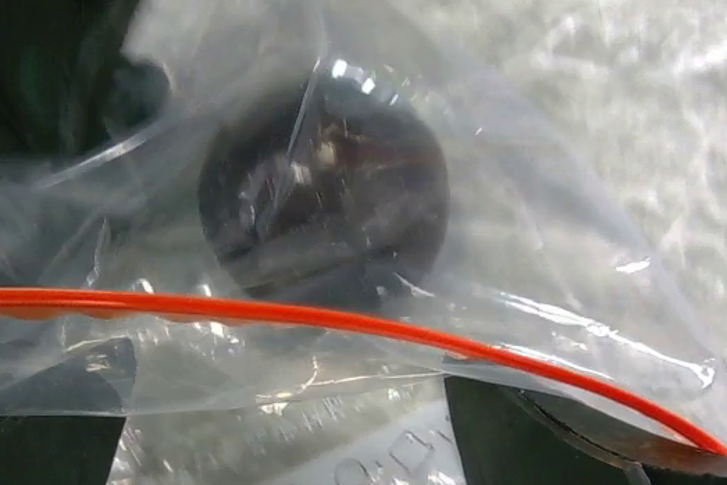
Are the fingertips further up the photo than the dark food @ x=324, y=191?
no
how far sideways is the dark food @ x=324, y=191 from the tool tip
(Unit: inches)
0.4 to the right
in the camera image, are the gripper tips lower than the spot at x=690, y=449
no
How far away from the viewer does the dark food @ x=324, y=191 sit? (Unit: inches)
7.4
